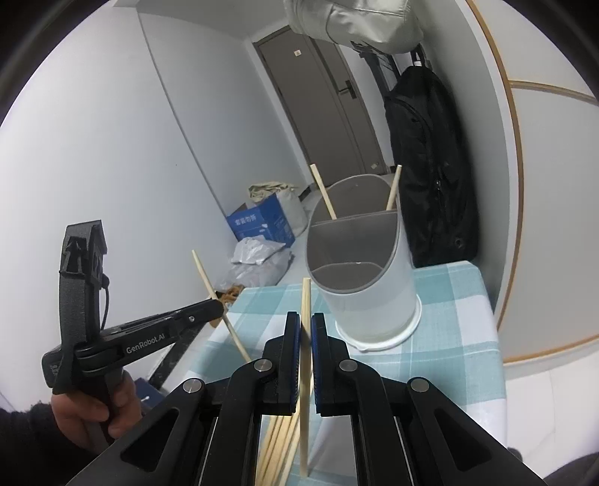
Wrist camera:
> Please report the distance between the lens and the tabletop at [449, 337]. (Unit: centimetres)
21.7 centimetres.
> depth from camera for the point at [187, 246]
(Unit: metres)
1.159 metres.
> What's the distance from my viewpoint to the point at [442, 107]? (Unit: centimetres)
27.7 centimetres.
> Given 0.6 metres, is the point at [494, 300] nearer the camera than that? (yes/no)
Yes.
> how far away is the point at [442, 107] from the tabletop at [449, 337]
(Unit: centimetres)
36.0 centimetres.
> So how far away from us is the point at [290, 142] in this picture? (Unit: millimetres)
2315 millimetres.
